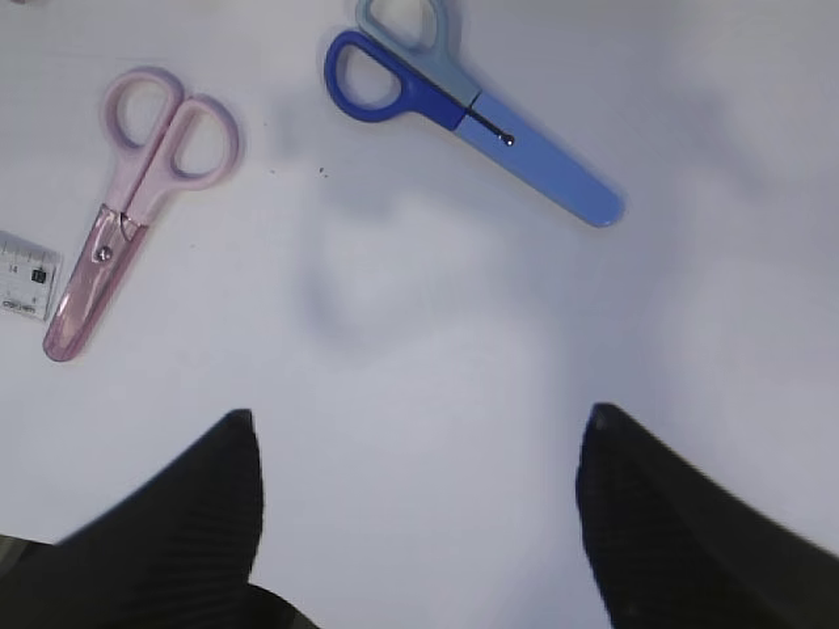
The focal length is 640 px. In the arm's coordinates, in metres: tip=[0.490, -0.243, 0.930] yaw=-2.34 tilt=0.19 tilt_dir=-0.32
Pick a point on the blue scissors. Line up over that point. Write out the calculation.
Blue scissors: at (477, 118)
Where the gripper would land: (438, 268)
Offset right in the image ≈ 0.014 m
Offset up in the image ≈ 0.057 m
Image right, in the arm's axes = (cos(yaw), sin(yaw)) = (cos(-2.34), sin(-2.34)) = (-0.696, -0.718)
Image up, in the arm's axes = (-sin(yaw), cos(yaw)) = (0.718, -0.696)
Move = offset right × image right + offset up × image up = 0.014 × (-0.696, -0.718) + 0.057 × (0.718, -0.696) = (0.031, -0.050) m
New position = tip + move = (0.490, -0.243) + (0.031, -0.050) = (0.521, -0.293) m
Distance to move = √(0.031² + (-0.050)²) = 0.059 m
Lined up before the move (within 0.02 m)? 0.059 ≥ 0.02, so no
